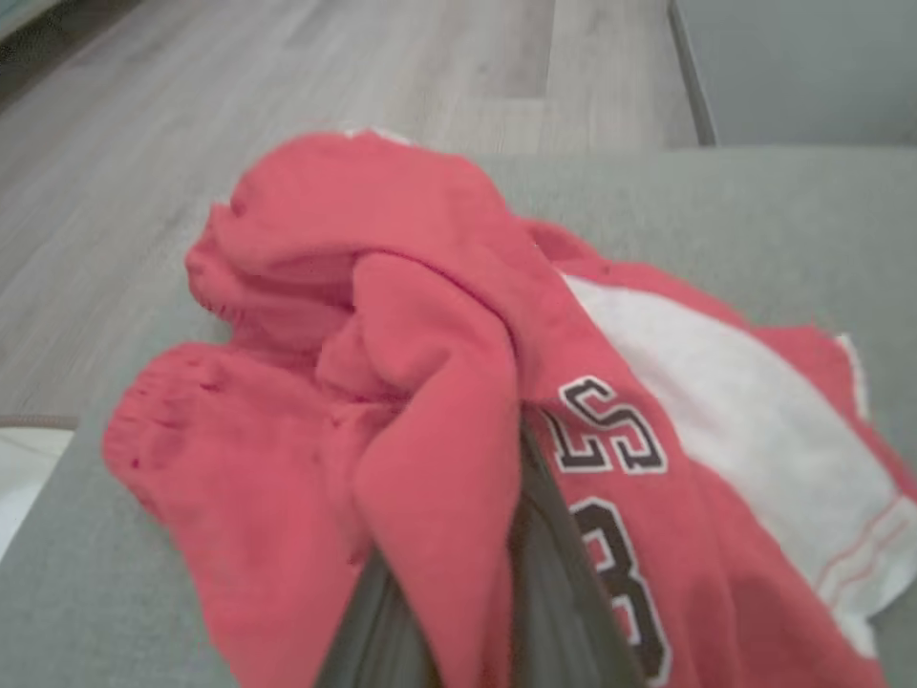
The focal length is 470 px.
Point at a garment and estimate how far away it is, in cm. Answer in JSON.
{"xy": [298, 464], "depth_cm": 13.9}
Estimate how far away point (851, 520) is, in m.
0.10
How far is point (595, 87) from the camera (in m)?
0.97
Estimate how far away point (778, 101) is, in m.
0.47
